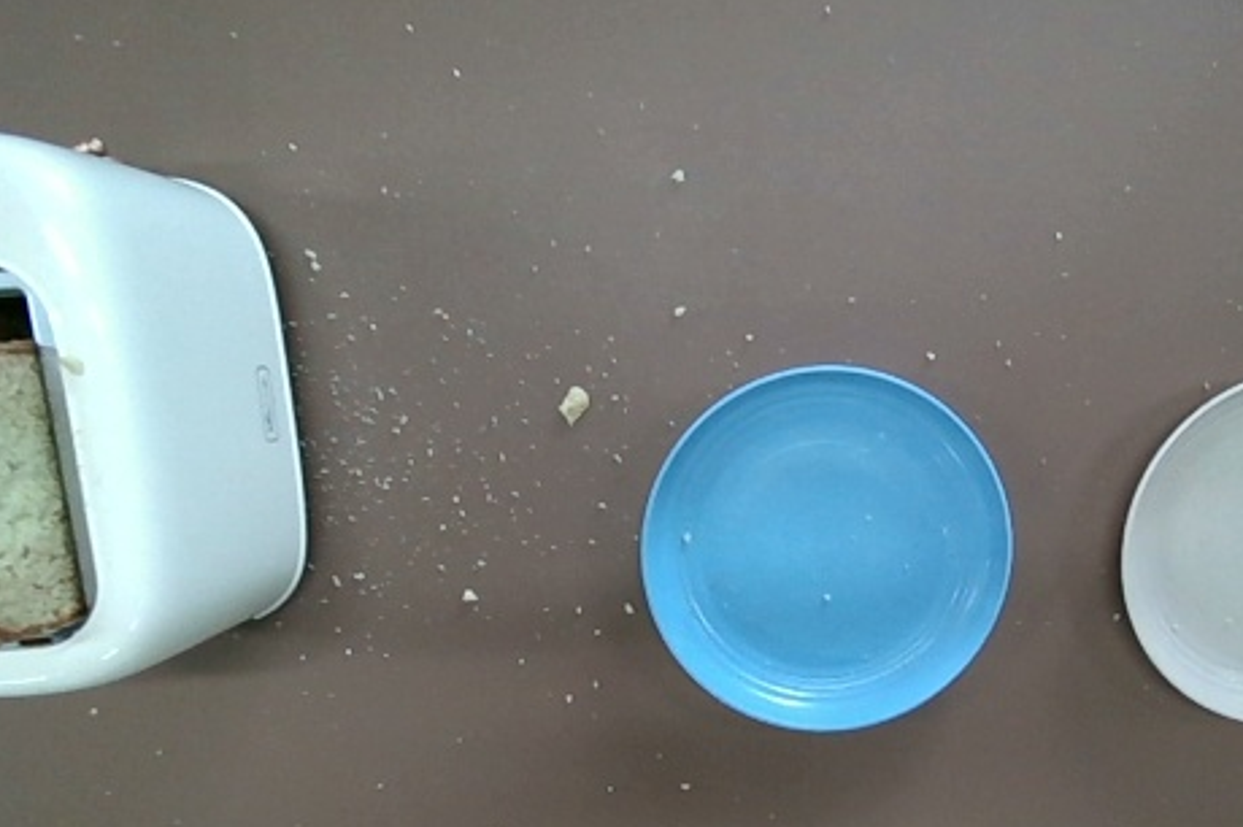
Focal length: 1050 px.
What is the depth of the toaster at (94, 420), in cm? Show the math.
Real size ~ 21.3 cm
Opposite edges: (94, 158), (94, 685)
Size in the image = 685 - 158 = 527 px
Distance from the camera = focal length * real size / size in the image = 1050 * 21.3 / 527 = 42.4 cm
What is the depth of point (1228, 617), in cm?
58.3
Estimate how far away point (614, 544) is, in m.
0.580
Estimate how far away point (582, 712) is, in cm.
59.7
